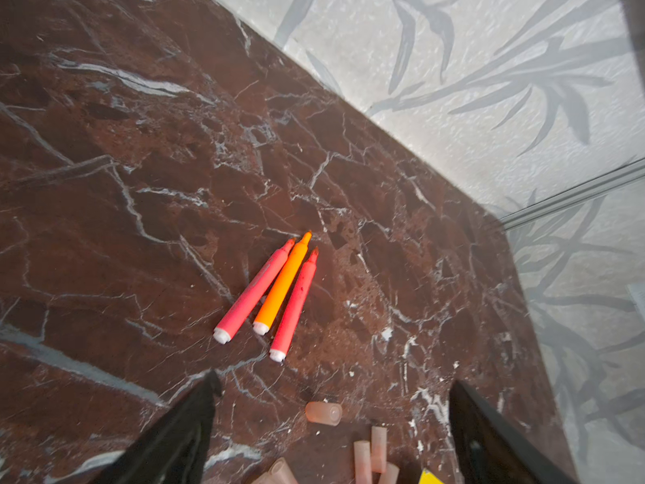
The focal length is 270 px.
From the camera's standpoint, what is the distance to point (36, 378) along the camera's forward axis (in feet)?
0.546

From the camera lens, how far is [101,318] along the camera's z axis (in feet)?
0.629

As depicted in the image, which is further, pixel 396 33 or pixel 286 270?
pixel 396 33

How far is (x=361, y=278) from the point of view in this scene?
14.11 inches

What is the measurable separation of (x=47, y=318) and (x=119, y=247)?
2.25 inches

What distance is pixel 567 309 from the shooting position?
0.692 m

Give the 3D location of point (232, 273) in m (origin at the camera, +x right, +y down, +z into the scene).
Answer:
(-0.083, 0.027, 0.258)

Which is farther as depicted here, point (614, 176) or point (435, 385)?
point (614, 176)

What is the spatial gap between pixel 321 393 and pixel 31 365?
21.1 cm

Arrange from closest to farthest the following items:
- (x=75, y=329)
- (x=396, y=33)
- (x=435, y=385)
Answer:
(x=75, y=329)
(x=435, y=385)
(x=396, y=33)

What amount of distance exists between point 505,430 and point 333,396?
0.230 meters

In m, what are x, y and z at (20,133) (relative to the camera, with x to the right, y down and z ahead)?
(-0.214, -0.072, 0.201)

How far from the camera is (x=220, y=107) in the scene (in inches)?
12.39

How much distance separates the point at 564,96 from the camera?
1.687ft

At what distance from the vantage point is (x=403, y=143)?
1.977 ft

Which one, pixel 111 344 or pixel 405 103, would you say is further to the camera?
pixel 405 103

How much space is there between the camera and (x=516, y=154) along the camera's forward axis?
0.641m

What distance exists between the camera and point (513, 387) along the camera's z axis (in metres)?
0.508

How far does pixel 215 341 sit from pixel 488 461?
0.672ft

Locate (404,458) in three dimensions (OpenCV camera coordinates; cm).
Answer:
(9.2, 22.5, 30.3)

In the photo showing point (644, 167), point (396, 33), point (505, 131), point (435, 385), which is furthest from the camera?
point (644, 167)

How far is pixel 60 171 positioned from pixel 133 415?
17.1 cm

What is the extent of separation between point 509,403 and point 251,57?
67.6 cm
